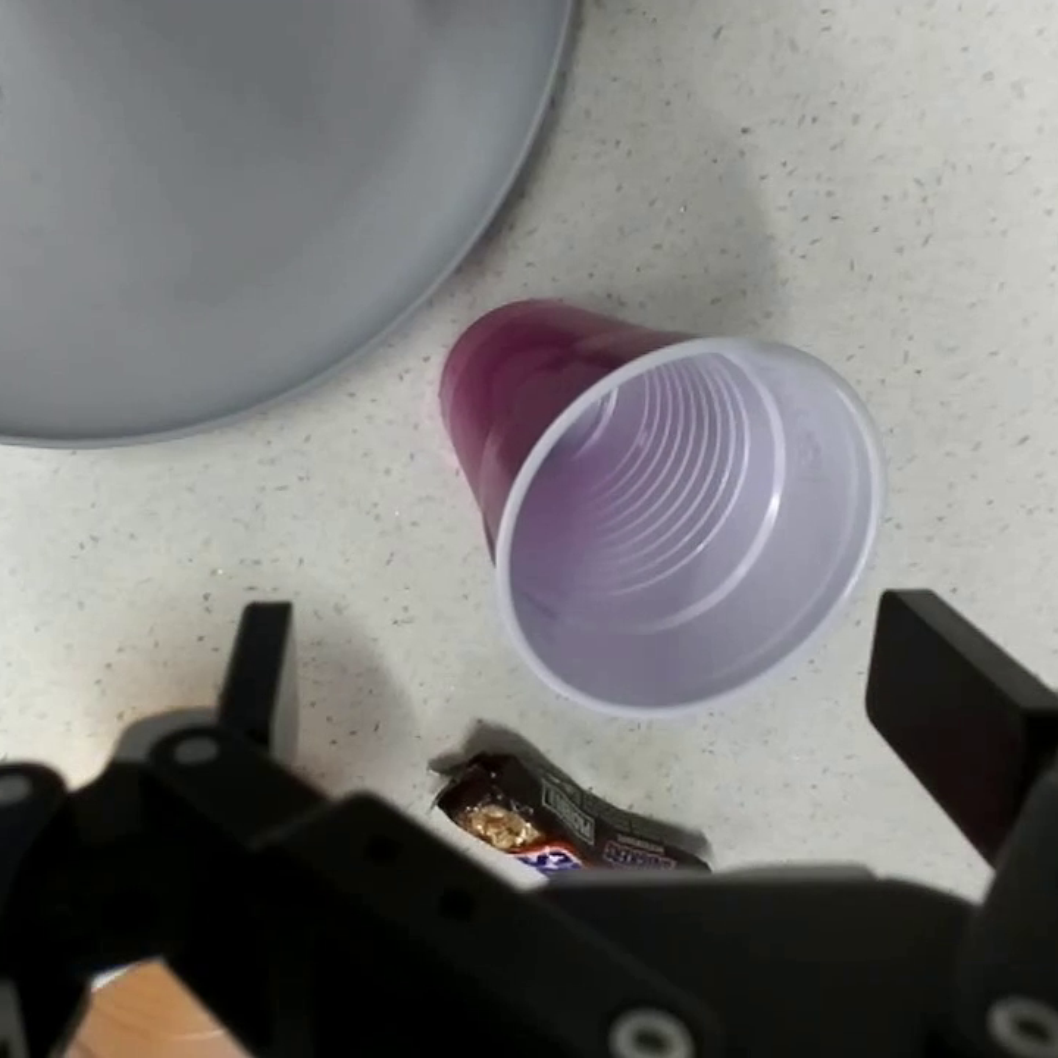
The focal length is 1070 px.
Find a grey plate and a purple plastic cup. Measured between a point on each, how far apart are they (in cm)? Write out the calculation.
Grey plate: at (56, 218), depth ≈ 28.9 cm
Purple plastic cup: at (670, 453), depth ≈ 31.3 cm
Offset across the image ≈ 18.3 cm
Depth offset = 31.3 - 28.9 = 2.4 cm
Straight-line distance = √(offset across the image² + depth offset²) = √(18.3² + 2.4²) = 18.5 cm
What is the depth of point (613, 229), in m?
0.329
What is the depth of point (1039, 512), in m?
0.409
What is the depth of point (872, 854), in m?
0.466
